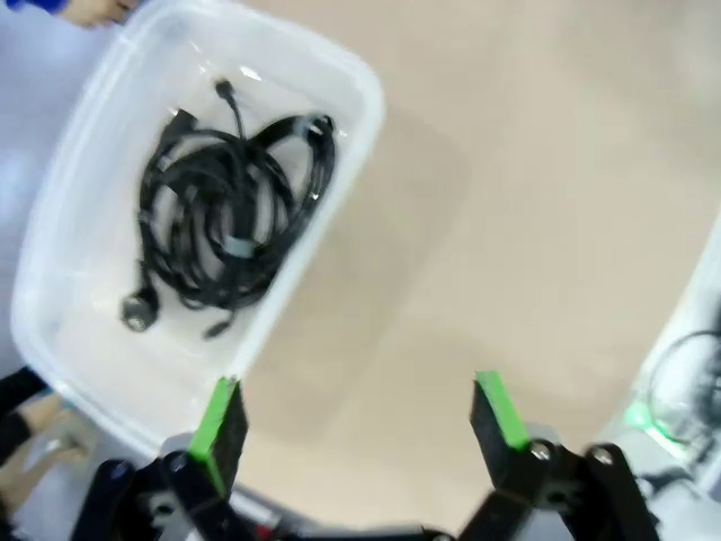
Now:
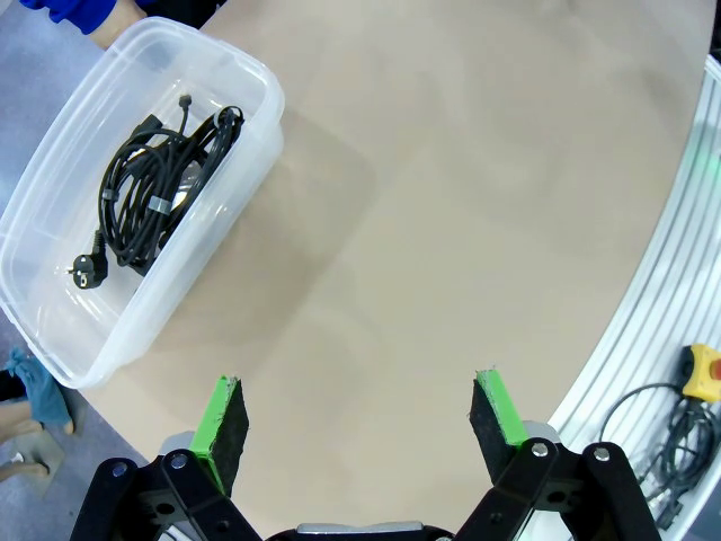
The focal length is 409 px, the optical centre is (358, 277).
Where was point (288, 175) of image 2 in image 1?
[367, 169]
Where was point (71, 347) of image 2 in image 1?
[148, 404]
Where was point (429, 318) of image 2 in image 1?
[528, 313]
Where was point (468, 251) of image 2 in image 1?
[563, 242]
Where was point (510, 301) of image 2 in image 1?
[600, 288]
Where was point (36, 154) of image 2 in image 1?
[47, 194]
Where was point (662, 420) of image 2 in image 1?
[702, 365]
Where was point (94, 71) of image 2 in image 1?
[101, 73]
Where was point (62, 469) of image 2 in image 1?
[99, 448]
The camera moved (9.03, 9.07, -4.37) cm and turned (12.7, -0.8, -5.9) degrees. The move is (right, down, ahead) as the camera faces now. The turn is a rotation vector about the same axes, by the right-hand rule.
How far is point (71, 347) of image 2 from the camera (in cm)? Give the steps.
Same point in image 1: (148, 404)
Lens distortion: too large to triangulate
Estimated depth: about 33.3 cm
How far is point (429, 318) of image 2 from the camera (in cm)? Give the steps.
Same point in image 1: (528, 313)
Lens distortion: too large to triangulate
Estimated depth: about 39.1 cm
